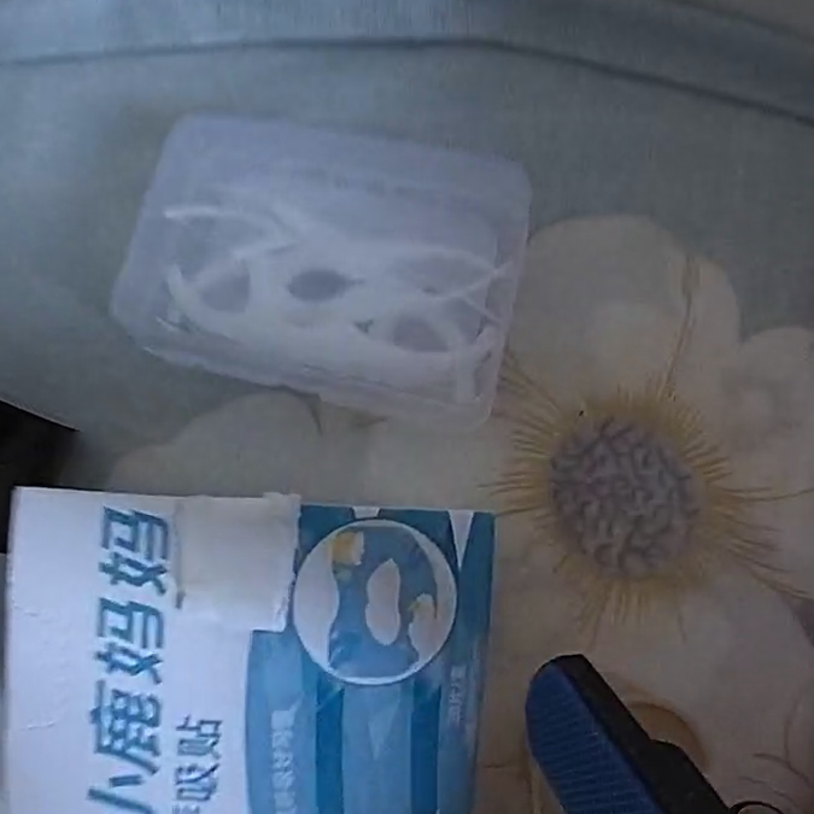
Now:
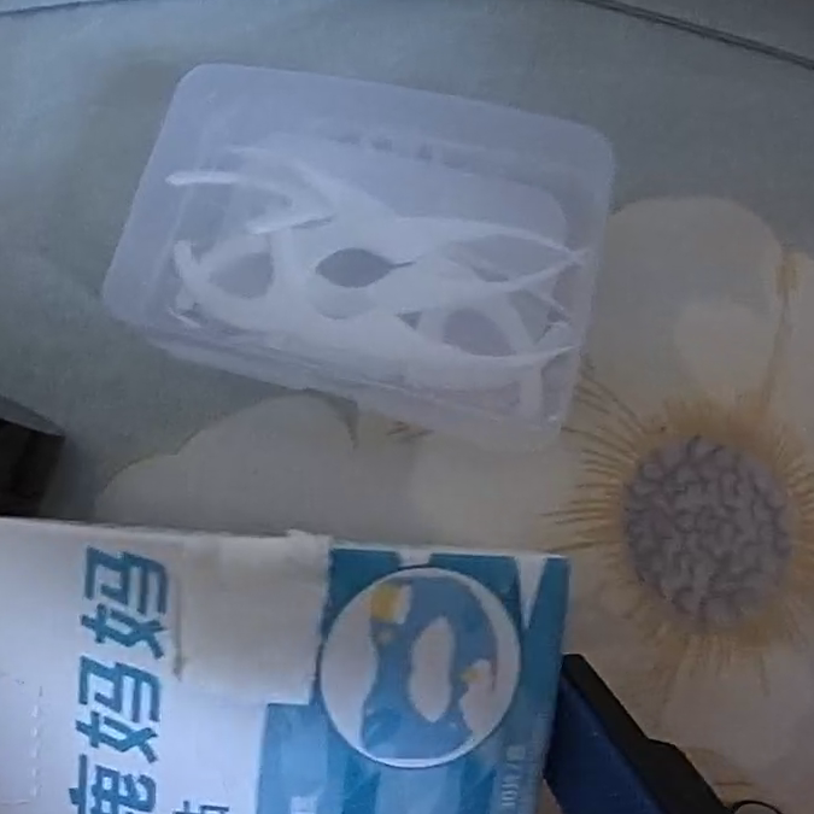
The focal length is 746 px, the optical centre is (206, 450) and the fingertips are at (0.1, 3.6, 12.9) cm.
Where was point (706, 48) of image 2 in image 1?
[624, 86]
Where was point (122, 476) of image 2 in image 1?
[126, 460]
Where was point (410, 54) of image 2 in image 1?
[368, 101]
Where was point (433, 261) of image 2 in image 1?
[383, 278]
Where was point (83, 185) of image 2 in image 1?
[89, 216]
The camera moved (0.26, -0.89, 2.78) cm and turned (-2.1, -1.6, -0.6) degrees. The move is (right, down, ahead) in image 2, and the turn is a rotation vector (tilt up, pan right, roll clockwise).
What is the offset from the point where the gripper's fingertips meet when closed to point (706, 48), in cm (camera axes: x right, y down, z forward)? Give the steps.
Match in image 1: (624, 86)
Lens distortion: too large to triangulate
Depth by eye ≈ 11.7 cm
Right of the camera ≈ 10.9 cm
Down from the camera ≈ -8.7 cm
Offset = (right, down, depth) - fingertips = (10.9, -8.7, 11.7) - (0.1, 3.6, 12.9) = (10.8, -12.3, -1.2) cm
Would the fingertips close on that exact spot? no
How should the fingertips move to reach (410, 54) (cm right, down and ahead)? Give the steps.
Match in image 1: (368, 101)
Lens distortion: too large to triangulate
Depth by eye ≈ 14.0 cm
Right of the camera ≈ 4.4 cm
Down from the camera ≈ -8.5 cm
Offset = (right, down, depth) - fingertips = (4.4, -8.5, 14.0) - (0.1, 3.6, 12.9) = (4.3, -12.1, 1.1) cm
Would the fingertips close on that exact spot? no
